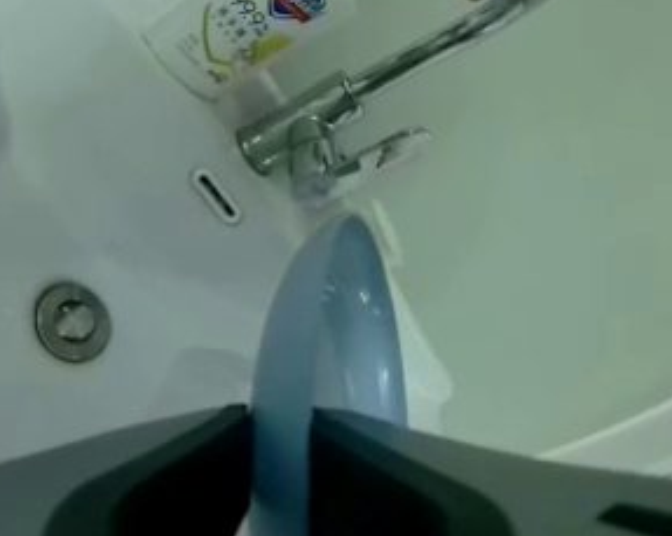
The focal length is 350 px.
the point at (190, 101) z-depth	233 mm.
camera-to-drain at (71, 319) distance	225 mm.
depth of the point at (76, 408)	210 mm.
the point at (471, 408) depth estimate	890 mm.
more distant: the point at (85, 160) or the point at (413, 172)	The point at (413, 172).
closer: the point at (535, 429) or the point at (214, 165)	The point at (214, 165).
true distance the point at (190, 101) to the drain at (71, 319)	194 mm.
